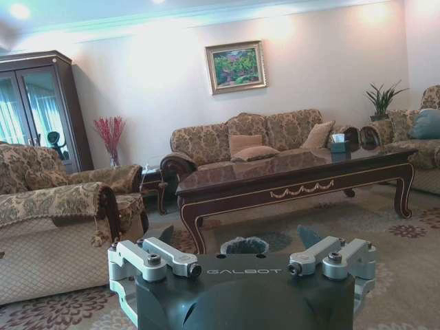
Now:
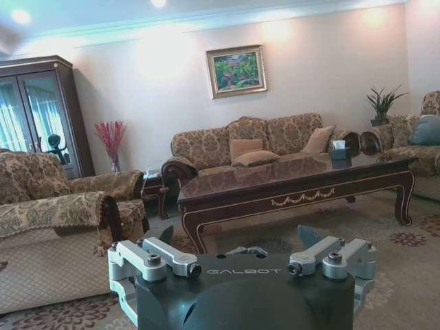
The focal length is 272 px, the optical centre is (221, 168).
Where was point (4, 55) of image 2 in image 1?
[3, 50]
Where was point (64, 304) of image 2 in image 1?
[62, 296]
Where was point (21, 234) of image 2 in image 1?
[18, 223]
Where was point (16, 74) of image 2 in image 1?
[15, 69]
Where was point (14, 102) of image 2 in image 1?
[13, 97]
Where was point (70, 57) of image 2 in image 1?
[69, 53]
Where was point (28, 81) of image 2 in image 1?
[27, 76]
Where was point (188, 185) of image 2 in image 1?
[187, 180]
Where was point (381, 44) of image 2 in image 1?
[381, 40]
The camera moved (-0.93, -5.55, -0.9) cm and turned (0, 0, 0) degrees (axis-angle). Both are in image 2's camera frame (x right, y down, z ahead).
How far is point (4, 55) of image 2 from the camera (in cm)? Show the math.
Same point in image 1: (3, 50)
Lens distortion: small
Corrected for the turn = (3, 50) rotated by (0, 0, 0) degrees = (3, 50)
Disparity in y = 50 - 55 = -5 px, too small to triangulate
Depth by eye ≈ 354.9 cm
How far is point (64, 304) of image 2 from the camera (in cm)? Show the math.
Same point in image 1: (62, 296)
Lens distortion: small
Corrected for the turn = (62, 296) rotated by (0, 0, 0) degrees = (62, 296)
Disparity in y = 296 - 304 = -8 px, too small to triangulate
Depth by eye ≈ 167.4 cm
